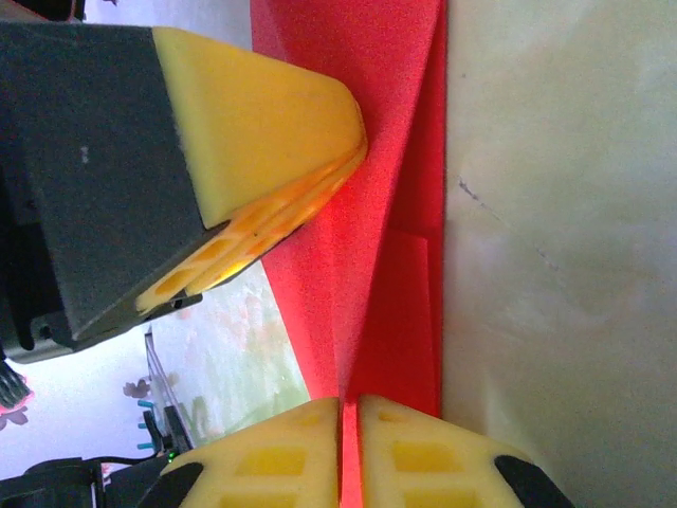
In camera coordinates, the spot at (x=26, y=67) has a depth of 7 centimeters.
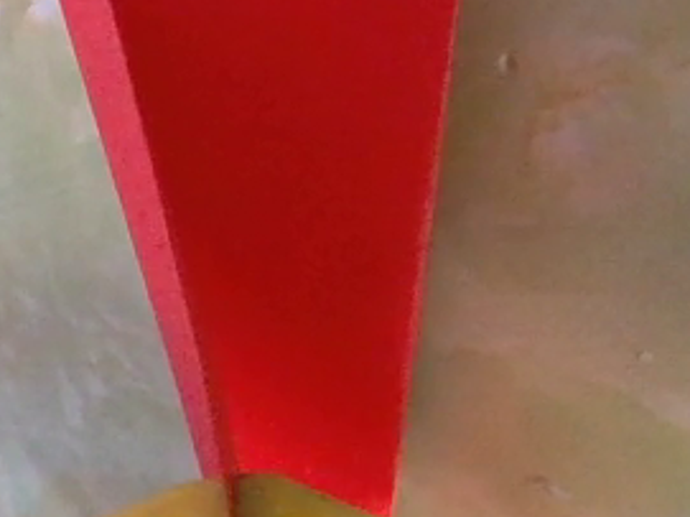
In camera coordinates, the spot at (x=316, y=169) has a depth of 11 centimeters.
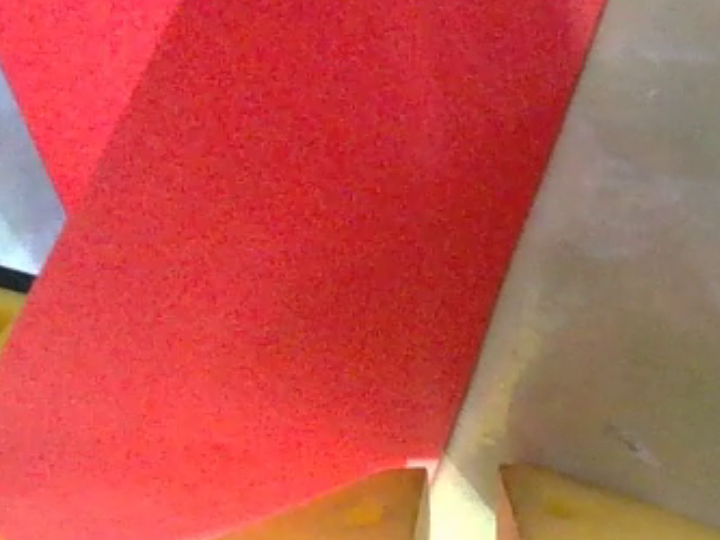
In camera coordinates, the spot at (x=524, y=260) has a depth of 8 centimeters.
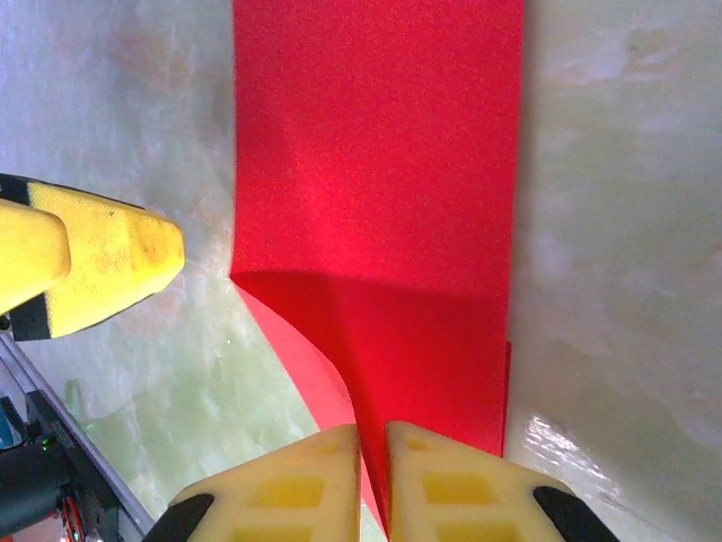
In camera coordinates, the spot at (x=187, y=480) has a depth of 23 centimeters.
